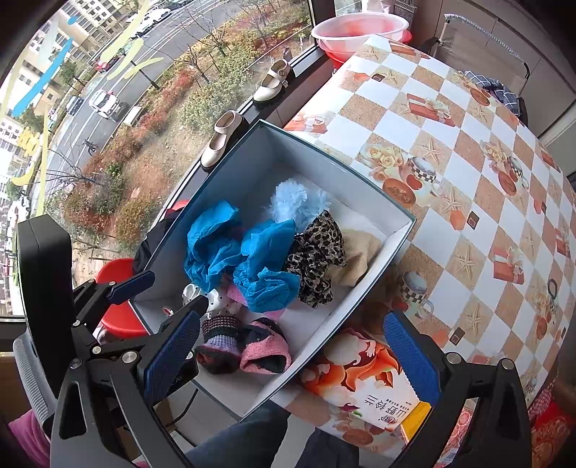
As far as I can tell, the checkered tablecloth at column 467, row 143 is 0.27 m from the camera.
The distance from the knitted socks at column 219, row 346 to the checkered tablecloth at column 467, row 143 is 0.50 m.
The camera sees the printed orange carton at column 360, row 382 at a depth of 0.20 m.
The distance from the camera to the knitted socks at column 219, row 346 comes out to 0.24 m.
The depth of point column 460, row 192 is 0.26 m.
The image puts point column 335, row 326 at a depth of 0.19 m.
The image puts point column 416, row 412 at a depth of 0.18 m.
